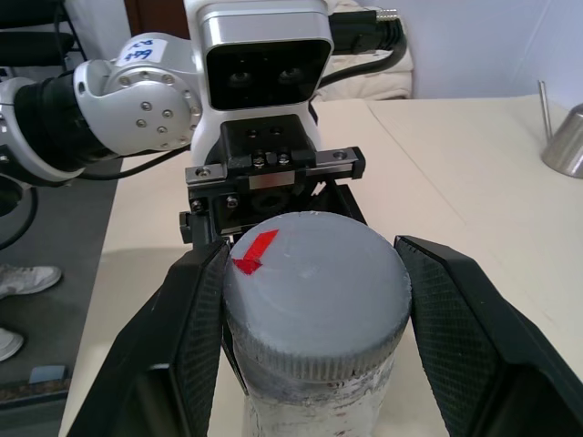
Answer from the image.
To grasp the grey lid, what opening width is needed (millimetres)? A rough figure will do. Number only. 46
